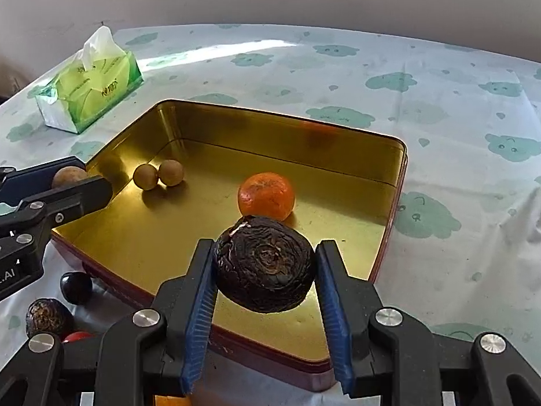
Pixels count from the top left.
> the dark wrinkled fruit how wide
Around 1.3 in
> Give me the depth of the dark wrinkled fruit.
Around 4.1 in
